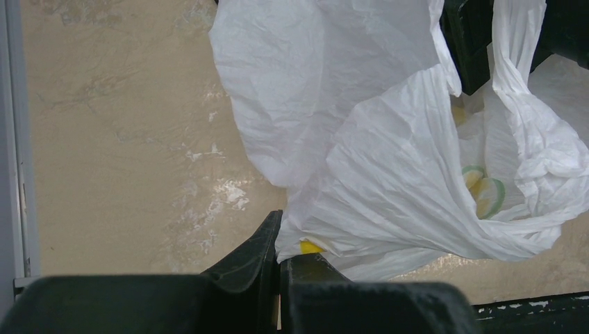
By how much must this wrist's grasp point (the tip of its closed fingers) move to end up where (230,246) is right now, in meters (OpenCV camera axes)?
(-0.067, 0.059, 0.175)

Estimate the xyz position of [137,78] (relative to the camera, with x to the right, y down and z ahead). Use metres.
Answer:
(-0.187, -0.104, 0.341)

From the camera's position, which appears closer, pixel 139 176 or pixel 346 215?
pixel 346 215

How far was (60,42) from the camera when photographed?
0.349 m

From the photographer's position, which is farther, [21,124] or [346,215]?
[21,124]

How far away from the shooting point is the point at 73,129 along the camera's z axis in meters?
0.341

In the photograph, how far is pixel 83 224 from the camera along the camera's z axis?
33.3 cm

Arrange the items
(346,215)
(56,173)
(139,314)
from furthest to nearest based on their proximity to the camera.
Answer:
1. (56,173)
2. (346,215)
3. (139,314)

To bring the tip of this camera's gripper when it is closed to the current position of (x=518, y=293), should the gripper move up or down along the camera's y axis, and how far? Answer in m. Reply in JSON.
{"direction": "down", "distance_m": 0.103}

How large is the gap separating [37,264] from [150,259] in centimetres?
14.3

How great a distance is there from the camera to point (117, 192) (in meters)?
0.333

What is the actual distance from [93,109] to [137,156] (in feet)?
0.256

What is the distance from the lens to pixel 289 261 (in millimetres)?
88

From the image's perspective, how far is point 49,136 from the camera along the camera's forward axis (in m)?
0.342

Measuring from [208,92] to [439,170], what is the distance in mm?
298

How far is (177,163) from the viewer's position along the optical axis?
0.332 metres

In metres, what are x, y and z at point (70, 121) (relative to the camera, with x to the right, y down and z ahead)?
(-0.265, -0.056, 0.342)

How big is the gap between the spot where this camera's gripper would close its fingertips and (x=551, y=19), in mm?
205

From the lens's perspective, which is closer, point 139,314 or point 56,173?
point 139,314

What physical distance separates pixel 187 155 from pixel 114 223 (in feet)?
0.369

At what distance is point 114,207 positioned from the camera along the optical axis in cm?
33.3

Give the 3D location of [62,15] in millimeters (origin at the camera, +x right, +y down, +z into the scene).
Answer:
(-281, -183, 351)

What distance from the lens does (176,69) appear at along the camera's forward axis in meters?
0.339

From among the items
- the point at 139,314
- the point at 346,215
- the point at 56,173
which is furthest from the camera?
the point at 56,173

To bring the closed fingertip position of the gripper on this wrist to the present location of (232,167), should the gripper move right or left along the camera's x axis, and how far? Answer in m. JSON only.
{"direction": "left", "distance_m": 0.066}

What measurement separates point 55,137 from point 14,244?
14.1 centimetres
